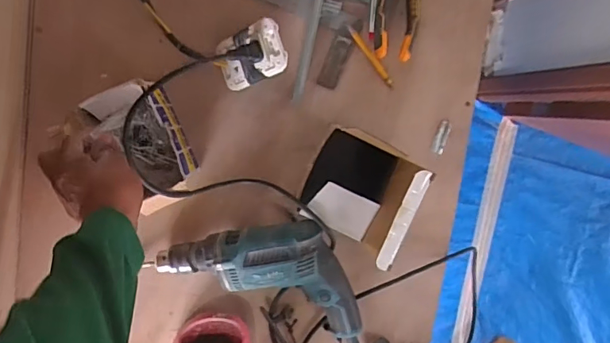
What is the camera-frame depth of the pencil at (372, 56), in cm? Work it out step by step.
Opposite edges: (348, 26), (392, 85)
Actual size across the view ≈ 10.0 cm
Apparent size = sqrt((392 - 348)^2 + (85 - 26)^2) = 74 px
Focal length ≈ 480 px
Depth = focal length * actual size / apparent size = 480 * 10.0 / 74 = 64.9 cm
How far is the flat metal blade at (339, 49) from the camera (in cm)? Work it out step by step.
Opposite edges: (357, 19), (328, 88)
Actual size across the view ≈ 10.0 cm
Apparent size = sqrt((357 - 328)^2 + (88 - 19)^2) = 75 px
Depth = focal length * actual size / apparent size = 480 * 10.0 / 75 = 64.0 cm
